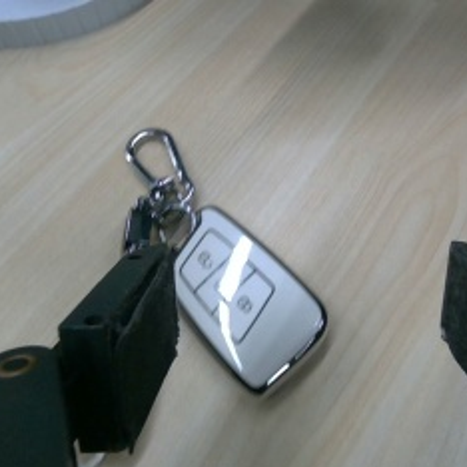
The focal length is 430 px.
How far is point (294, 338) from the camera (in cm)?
14.4
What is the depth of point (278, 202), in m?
0.18
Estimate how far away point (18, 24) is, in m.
0.21
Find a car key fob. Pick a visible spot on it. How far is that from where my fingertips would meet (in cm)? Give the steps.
Where the fingertips would meet: pixel (314, 268), depth ~ 11.4 cm
Car key fob: pixel (254, 312), depth ~ 14.8 cm
Forward = object depth - fingertip depth = 14.8 - 11.4 = 3.4 cm
Right of the fingertips ~ -1.7 cm
Down from the fingertips ~ 1.7 cm
Straight-line distance = sqrt(forward**2 + right**2 + down**2) = sqrt(3.4**2 + (-1.7)**2 + 1.7**2) = 4.2 cm
